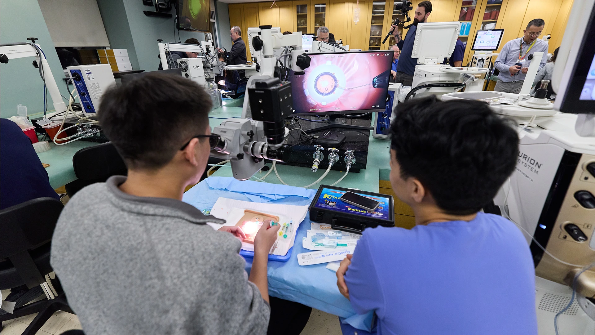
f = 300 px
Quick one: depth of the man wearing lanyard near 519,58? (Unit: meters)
It's 3.18 metres away.
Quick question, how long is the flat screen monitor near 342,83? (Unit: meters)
About 0.48 metres.
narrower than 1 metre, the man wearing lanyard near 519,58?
yes
